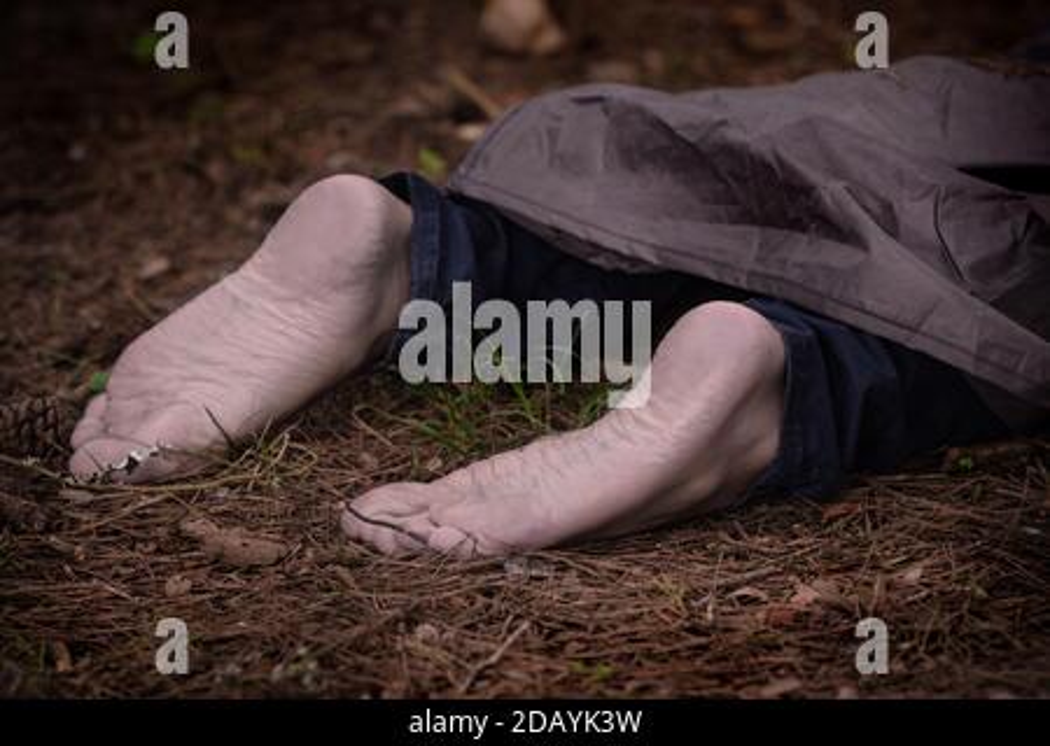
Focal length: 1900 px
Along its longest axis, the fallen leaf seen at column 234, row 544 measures 5.5 centimeters.
